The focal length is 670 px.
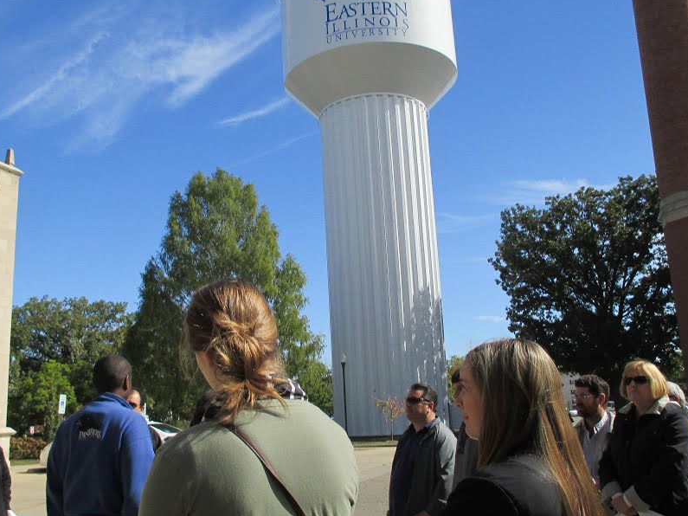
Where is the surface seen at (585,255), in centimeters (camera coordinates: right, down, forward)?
(1383, -13, 3871)

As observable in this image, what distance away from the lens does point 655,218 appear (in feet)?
127

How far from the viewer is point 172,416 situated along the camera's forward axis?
119 feet

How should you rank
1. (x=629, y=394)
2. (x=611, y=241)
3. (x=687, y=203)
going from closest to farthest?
(x=629, y=394), (x=687, y=203), (x=611, y=241)

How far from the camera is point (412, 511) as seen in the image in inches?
198

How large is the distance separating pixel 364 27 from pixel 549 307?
19702 mm

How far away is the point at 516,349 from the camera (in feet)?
6.49

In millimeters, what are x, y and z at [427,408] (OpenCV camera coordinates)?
(667, 1210, 5399)

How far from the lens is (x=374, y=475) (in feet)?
48.7

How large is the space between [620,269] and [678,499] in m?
37.1

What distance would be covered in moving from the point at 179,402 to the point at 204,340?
30.7 metres

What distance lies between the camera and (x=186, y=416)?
32605mm

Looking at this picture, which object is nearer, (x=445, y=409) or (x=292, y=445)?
(x=292, y=445)

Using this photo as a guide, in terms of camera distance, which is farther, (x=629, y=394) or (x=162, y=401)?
(x=162, y=401)

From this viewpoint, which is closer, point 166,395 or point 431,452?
point 431,452

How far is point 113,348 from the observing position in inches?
2242

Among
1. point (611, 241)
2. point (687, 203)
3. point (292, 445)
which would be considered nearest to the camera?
point (292, 445)

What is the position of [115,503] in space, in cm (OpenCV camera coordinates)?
(-130, 139, 374)

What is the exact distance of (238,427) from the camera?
1787 mm

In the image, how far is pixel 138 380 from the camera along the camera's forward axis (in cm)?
3076

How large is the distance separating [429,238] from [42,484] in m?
21.0

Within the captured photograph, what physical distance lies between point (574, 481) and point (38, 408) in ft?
161

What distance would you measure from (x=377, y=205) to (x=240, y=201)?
7.13 meters
